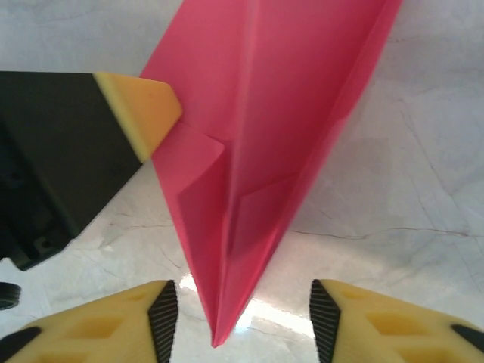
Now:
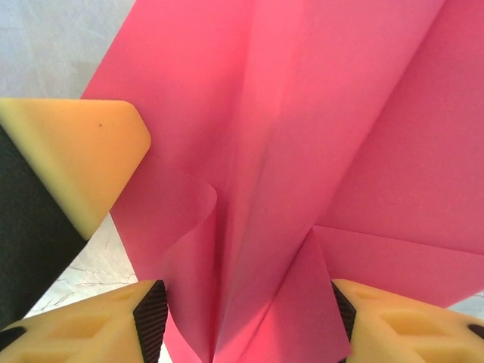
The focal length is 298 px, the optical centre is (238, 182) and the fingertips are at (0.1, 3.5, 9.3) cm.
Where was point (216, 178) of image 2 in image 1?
[225, 138]
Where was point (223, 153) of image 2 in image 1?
[229, 123]
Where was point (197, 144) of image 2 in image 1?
[212, 117]
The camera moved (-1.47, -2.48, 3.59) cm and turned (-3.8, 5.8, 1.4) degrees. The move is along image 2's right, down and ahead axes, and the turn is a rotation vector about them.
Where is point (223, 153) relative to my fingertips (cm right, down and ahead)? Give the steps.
Match in image 1: (229, 123)
Lens distortion: small
Without the rotation = (229, 123) rotated by (3.8, -5.8, -1.4) degrees = (196, 102)
Parallax in y = 102 − 153 = -51 px
Pixels from centre = 102 − 182 = -80 px
Depth = (focal length × move down − pixels from centre × move ahead) ÷ parallax = (298 × (-2.48) − (-80) × 3.59) ÷ (-51) = (-739.04 − (-287.2)) ÷ (-51) = -451.84 ÷ (-51) = 8.9 cm
Right of the camera = (x − centre x) × depth ÷ focal length = (223 − 238) × 8.9 ÷ 298 = -0.4 cm
Down from the camera = (y − centre y) × depth ÷ focal length = (153 − 182) × 8.9 ÷ 298 = -0.9 cm
Offset = (right, down, depth) − fingertips = (-0.4, -0.9, 8.9) − (0.1, 3.5, 9.3) = (-0.5, -4.4, -0.4) cm
If I closed now, would that point be between the fingertips? no
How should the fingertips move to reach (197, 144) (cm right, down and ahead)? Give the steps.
Match in image 1: (212, 117)
Lens distortion: small
Without the rotation = (212, 117) rotated by (3.8, -5.8, -1.4) degrees = (179, 96)
Parallax in y = 96 − 144 = -48 px
Pixels from centre = 96 − 182 = -86 px
Depth = (focal length × move down − pixels from centre × move ahead) ÷ parallax = (298 × (-2.48) − (-86) × 3.59) ÷ (-48) = (-739.04 − (-308.74)) ÷ (-48) = -430.3 ÷ (-48) = 9.0 cm
Right of the camera = (x − centre x) × depth ÷ focal length = (197 − 238) × 9.0 ÷ 298 = -1.2 cm
Down from the camera = (y − centre y) × depth ÷ focal length = (144 − 182) × 9.0 ÷ 298 = -1.1 cm
Offset = (right, down, depth) − fingertips = (-1.2, -1.1, 9.0) − (0.1, 3.5, 9.3) = (-1.3, -4.6, -0.3) cm
If I closed now, would that point be between the fingertips? no
